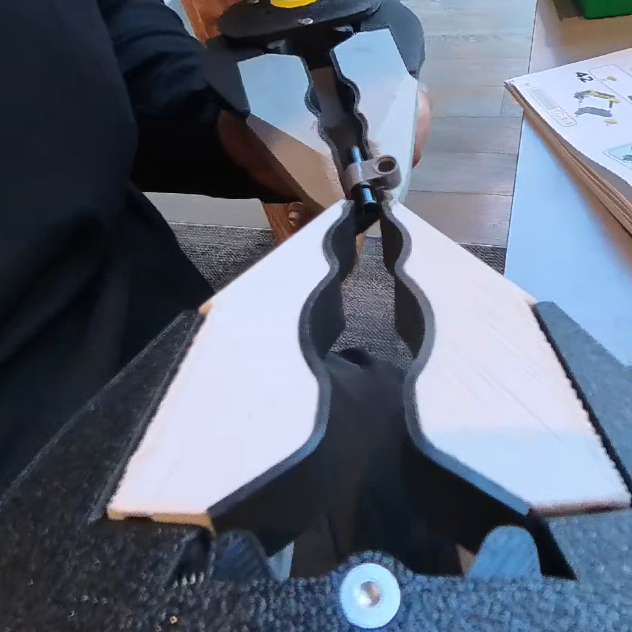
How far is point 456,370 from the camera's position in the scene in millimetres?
82

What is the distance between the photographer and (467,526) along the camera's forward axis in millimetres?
72

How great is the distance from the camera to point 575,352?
0.083m

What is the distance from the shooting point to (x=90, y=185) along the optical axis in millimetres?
255

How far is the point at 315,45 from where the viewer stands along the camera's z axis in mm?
215

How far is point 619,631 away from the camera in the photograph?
5.0 centimetres

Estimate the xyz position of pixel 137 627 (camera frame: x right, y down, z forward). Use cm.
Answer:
(-1.6, 2.8, 5.5)

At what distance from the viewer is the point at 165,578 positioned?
6.2cm

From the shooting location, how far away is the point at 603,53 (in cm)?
31.1

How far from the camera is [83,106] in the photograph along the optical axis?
0.253 metres
